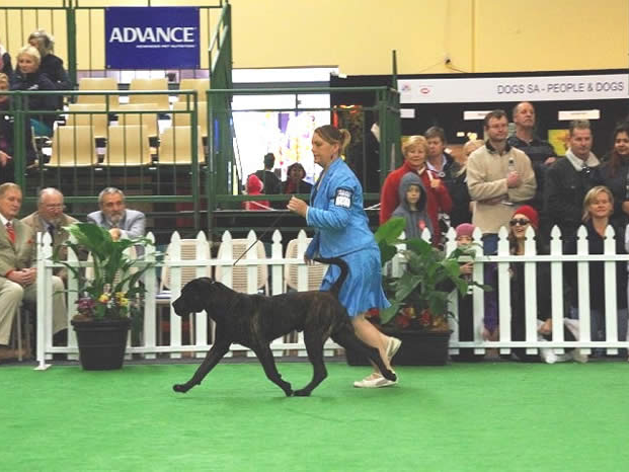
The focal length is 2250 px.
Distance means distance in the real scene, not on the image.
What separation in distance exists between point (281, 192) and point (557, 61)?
34.2 ft

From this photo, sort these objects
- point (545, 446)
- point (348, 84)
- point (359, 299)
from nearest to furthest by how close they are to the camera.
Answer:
1. point (545, 446)
2. point (359, 299)
3. point (348, 84)

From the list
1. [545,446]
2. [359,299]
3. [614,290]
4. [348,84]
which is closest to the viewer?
[545,446]

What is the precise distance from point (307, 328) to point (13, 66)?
40.8 feet

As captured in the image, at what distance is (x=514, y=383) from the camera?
44.0ft

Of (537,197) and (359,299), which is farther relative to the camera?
(537,197)

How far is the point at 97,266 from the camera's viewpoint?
15.0m

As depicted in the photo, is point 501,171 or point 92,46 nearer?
point 501,171

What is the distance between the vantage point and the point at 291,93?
18.1m

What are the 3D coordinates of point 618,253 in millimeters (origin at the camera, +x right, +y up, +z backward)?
(2120, -124, -15732)

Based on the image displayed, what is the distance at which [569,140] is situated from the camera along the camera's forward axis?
16.5m

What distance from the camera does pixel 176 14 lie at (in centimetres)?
2288

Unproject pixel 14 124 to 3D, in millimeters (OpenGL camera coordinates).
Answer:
(-2410, 900, -18102)

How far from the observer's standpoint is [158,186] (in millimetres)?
18471

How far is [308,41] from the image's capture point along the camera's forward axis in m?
28.5

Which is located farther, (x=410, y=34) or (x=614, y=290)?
(x=410, y=34)

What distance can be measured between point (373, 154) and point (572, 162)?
3480mm

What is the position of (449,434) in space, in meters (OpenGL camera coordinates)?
(0.62, -0.91, -10.32)

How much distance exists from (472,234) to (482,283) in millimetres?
340

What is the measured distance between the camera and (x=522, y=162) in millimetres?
16132

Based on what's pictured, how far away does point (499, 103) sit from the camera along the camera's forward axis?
26.1 metres

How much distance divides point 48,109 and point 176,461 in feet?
37.2

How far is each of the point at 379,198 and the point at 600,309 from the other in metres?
3.34
